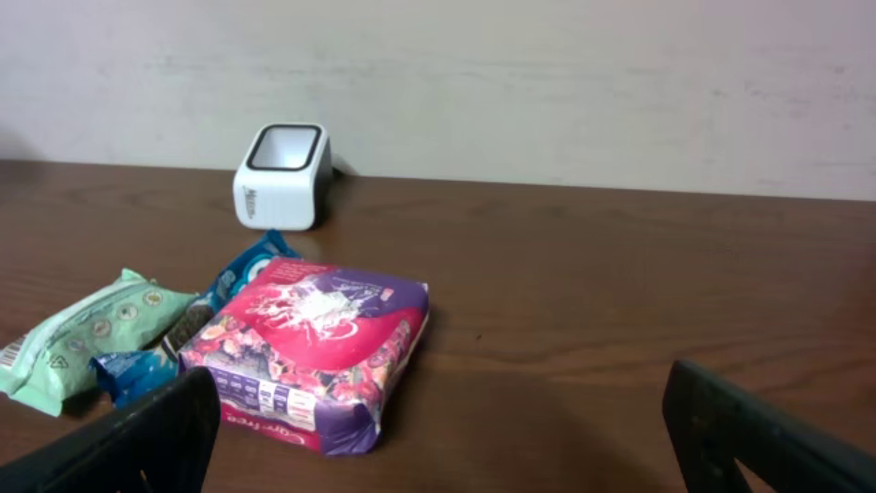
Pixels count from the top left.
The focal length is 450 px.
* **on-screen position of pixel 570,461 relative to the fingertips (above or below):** below
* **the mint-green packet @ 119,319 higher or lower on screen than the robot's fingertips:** higher
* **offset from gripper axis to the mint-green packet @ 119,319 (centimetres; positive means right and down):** (-22.5, 10.7)
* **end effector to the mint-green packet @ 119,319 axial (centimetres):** 18.9
